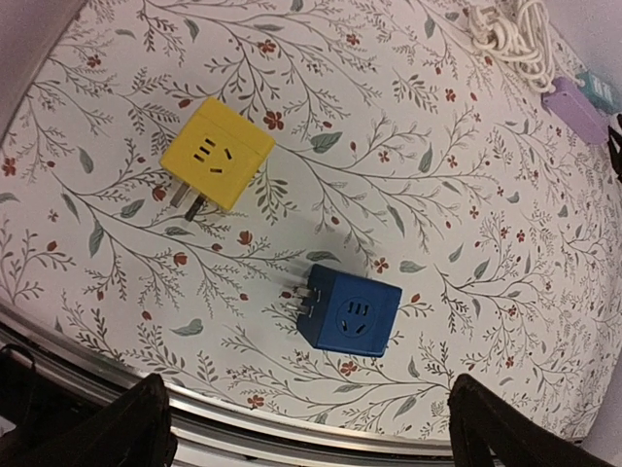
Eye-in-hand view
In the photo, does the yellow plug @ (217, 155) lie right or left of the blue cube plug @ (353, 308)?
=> left
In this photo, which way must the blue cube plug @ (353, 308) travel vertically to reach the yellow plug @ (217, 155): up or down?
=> up
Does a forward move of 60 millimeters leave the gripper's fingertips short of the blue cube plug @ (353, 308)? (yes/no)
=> yes
